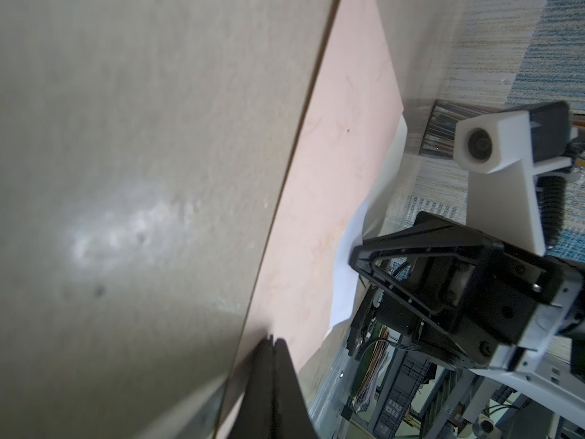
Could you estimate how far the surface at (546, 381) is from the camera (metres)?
0.324m.
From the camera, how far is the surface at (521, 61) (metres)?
0.462m.
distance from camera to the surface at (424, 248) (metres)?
0.172m.
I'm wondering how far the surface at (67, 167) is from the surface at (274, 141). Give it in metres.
0.041m.
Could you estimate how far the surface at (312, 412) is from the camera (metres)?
0.259m.
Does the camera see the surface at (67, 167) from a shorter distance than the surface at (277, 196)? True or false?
True.
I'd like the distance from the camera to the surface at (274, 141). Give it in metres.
0.059m.
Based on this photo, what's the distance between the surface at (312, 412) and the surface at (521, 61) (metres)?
0.622m.
